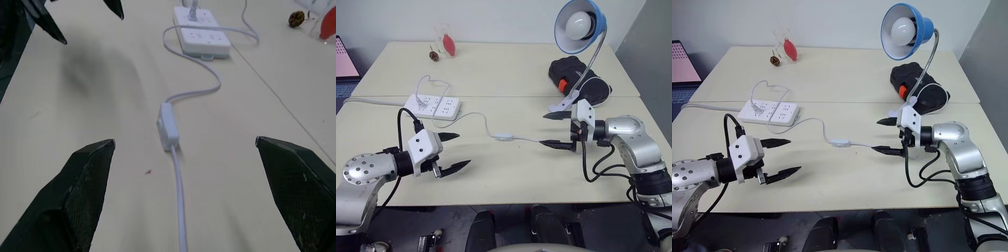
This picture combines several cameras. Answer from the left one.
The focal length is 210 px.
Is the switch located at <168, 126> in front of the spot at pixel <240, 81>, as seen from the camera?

yes

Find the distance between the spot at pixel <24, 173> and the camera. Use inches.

It's about 7.6 inches away.

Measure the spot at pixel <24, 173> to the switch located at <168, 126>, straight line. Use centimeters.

I get 14.8 centimeters.

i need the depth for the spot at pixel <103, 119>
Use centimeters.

Estimated at 25.1 centimeters.

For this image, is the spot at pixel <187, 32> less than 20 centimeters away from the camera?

no

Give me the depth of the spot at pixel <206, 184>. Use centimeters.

Somewhere near 21.3 centimeters.

